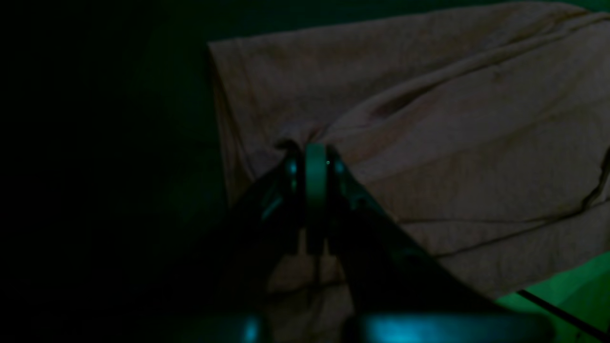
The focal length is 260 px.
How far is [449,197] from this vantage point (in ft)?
0.679

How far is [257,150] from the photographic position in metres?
0.168

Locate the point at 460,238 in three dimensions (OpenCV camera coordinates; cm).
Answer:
(12.2, 5.3, 21.0)

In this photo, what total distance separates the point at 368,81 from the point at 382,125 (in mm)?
33

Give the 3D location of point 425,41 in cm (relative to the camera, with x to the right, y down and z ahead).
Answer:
(8.6, -9.8, 19.1)

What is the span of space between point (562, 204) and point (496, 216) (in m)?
0.076

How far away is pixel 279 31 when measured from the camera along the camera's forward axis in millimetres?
165

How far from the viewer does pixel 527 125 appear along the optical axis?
222 millimetres

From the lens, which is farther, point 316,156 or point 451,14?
point 451,14

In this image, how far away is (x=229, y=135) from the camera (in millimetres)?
167

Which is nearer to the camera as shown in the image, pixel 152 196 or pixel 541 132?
pixel 152 196

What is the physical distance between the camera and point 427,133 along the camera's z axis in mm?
198

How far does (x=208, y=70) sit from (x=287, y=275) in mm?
146

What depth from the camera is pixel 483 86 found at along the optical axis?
0.207 m

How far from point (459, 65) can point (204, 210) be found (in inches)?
8.51

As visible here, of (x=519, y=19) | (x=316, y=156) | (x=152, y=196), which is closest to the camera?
(x=316, y=156)

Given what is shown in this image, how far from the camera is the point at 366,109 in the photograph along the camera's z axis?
0.180 metres

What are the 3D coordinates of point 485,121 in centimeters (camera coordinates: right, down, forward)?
(14.4, -4.3, 21.1)

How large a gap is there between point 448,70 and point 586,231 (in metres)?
0.209

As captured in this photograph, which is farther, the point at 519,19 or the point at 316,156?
the point at 519,19

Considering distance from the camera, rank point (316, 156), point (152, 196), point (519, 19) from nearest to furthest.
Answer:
point (316, 156) → point (152, 196) → point (519, 19)

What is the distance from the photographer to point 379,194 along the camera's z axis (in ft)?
0.629

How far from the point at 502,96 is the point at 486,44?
0.145 feet
